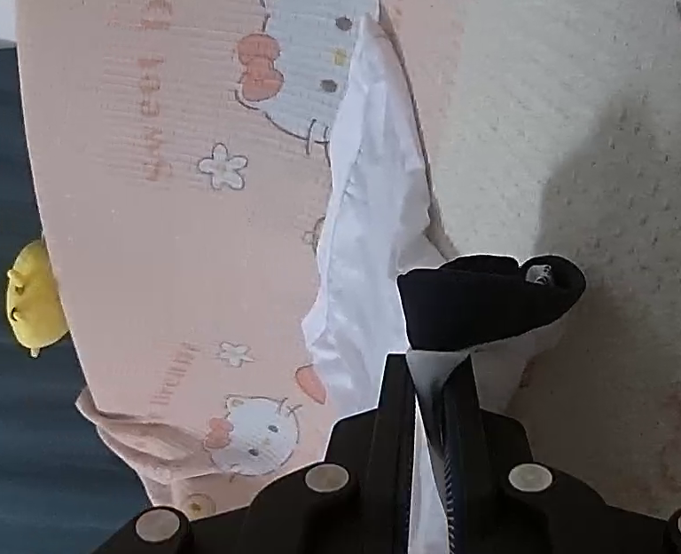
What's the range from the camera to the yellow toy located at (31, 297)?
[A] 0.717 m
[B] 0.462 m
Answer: [A] 0.717 m
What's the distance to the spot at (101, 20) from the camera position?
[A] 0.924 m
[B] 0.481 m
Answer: [B] 0.481 m
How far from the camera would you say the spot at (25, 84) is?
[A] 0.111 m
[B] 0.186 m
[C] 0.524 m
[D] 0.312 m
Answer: [C] 0.524 m
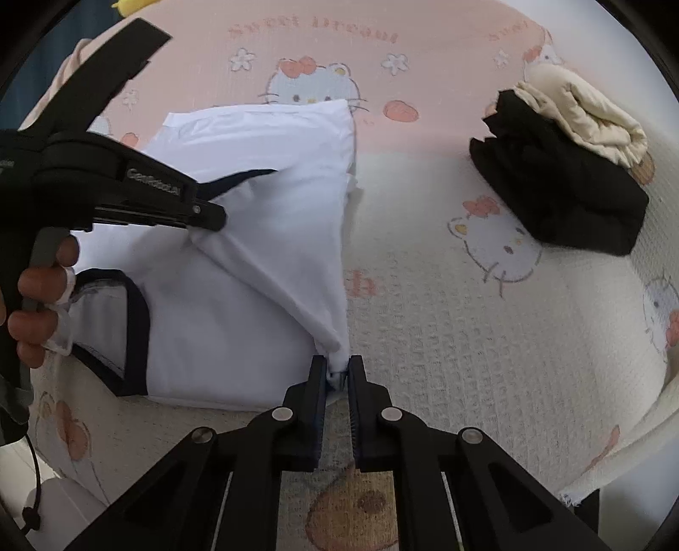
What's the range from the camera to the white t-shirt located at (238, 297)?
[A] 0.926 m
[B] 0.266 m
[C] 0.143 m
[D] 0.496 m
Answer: [C] 0.143 m
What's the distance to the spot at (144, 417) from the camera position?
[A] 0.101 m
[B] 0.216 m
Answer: [A] 0.101 m
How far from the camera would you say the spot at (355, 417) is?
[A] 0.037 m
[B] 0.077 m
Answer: [B] 0.077 m
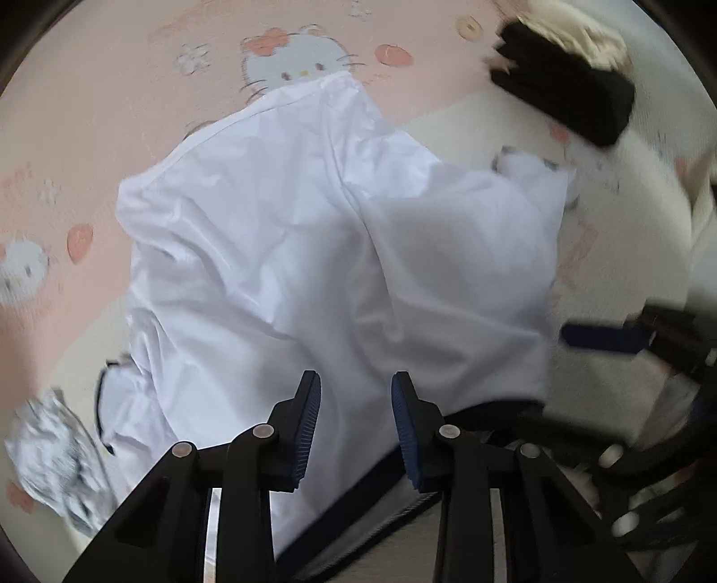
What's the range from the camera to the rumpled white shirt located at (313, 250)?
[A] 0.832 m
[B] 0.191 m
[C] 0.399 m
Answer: [B] 0.191 m
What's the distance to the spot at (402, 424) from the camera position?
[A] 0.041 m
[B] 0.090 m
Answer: [B] 0.090 m
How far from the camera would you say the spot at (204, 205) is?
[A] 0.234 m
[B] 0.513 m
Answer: [A] 0.234 m
